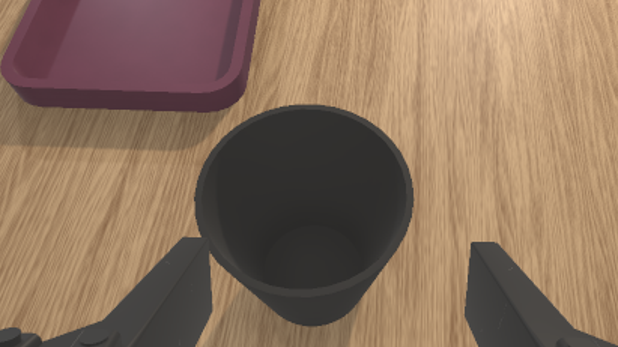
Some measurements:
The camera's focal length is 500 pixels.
how much further back is point (340, 14) compared to the cup @ (304, 208)
[centimetres] Format: JSON
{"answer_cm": 11.4}

which of the tray @ (145, 14) and point (424, 232) does the camera see from farther away
Format: JSON
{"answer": "tray @ (145, 14)"}

So how far away from us is point (109, 0) in this picture (centimetres)? Format: JSON
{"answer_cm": 41.7}

depth from camera for point (35, 68)
[centimetres] Format: JSON
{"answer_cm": 38.2}

How far into the scene is point (387, 223), counting from the camera (centimetres)? Format: JSON
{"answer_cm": 23.5}

Taking 20 cm as the threshold, is point (130, 15) beyond it from the camera? Format: JSON
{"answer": true}

